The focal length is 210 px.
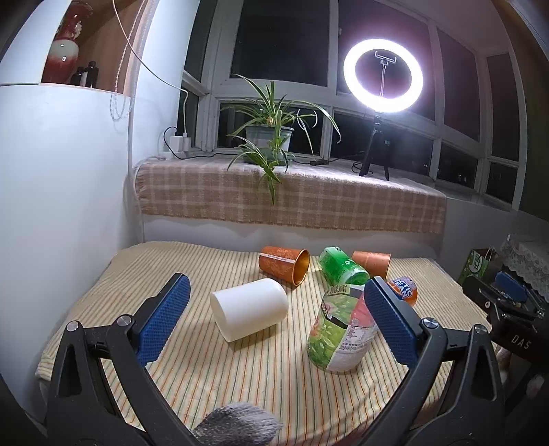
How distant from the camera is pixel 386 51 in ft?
1.433

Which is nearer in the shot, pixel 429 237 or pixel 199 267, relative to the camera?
pixel 199 267

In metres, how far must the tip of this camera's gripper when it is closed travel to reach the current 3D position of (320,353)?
0.163

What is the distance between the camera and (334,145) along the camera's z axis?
120.3 centimetres

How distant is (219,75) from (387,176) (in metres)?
1.062

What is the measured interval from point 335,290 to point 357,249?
365 millimetres

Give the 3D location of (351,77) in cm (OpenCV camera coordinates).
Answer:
(24.2, -44.3, 52.7)

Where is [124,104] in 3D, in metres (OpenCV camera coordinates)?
(-0.385, -0.291, 0.379)

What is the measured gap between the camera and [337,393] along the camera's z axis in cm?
18.2

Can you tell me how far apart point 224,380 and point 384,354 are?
229 mm

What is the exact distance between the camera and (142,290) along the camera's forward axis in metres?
0.315

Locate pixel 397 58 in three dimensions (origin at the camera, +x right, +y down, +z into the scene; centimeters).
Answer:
(38.3, -49.7, 43.1)

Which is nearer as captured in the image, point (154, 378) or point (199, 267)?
point (154, 378)

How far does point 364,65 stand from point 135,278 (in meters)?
0.838

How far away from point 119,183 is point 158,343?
0.530 m

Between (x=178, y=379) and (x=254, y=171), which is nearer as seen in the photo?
(x=178, y=379)

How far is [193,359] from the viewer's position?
0.215m

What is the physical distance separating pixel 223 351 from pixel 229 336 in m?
0.033

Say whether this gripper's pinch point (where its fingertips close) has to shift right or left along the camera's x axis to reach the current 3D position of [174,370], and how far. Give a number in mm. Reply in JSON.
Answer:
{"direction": "left", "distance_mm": 125}

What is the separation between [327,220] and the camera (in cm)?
52.4

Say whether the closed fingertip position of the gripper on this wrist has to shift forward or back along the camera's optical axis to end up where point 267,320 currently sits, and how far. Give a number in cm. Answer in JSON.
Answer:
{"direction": "forward", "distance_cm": 12.8}

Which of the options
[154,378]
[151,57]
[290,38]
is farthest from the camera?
[290,38]

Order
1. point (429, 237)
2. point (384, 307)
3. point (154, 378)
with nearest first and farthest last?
point (384, 307) < point (154, 378) < point (429, 237)

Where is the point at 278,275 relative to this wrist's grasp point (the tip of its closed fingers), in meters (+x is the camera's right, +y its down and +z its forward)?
(0.007, 0.075, 0.260)

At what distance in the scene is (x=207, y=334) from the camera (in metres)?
0.260

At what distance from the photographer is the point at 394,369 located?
20.4cm

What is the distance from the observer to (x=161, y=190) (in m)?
0.487
